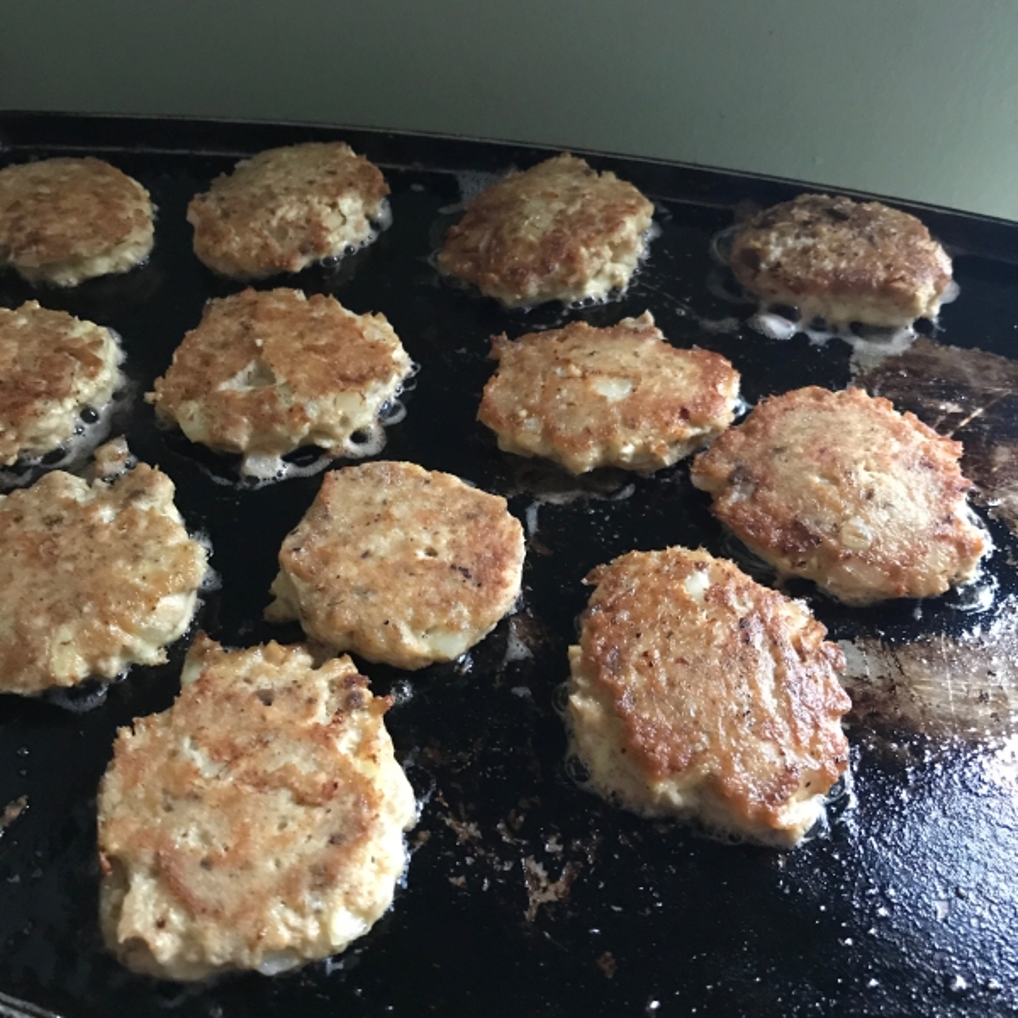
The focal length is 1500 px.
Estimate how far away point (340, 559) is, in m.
0.363
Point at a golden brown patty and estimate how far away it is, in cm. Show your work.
Location: (251, 816)
Edge pixels: (150, 973), (350, 664)
Span in pixels = √((350 - 150)² + (973 - 664)²) = 368 px
Physical span ≈ 7.8 cm
Depth = focal length × physical span / span in pixels = 1500 × 7.8 / 368 = 31.8 cm
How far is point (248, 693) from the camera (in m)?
0.338
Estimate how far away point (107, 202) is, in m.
0.446
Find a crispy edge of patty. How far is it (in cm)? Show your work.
Location: (706, 698)
Edge pixels: (591, 576), (818, 813)
Span in pixels = √((818 - 591)² + (813 - 576)²) = 328 px
Physical span ≈ 7.5 cm
Depth = focal length × physical span / span in pixels = 1500 × 7.5 / 328 = 34.3 cm
